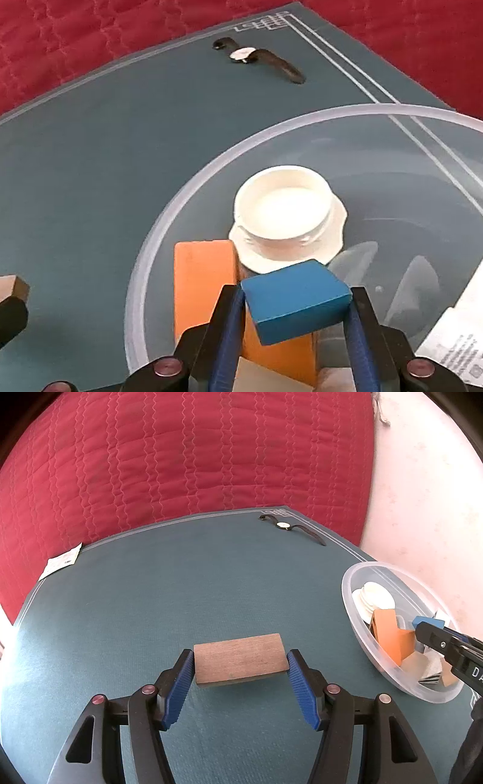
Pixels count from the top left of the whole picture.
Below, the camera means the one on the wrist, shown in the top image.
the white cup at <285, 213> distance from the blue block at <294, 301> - 0.086 m
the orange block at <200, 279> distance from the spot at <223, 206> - 0.063 m
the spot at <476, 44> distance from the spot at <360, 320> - 0.739 m
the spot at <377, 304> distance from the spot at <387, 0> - 0.562 m
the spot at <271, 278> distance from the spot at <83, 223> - 0.199 m
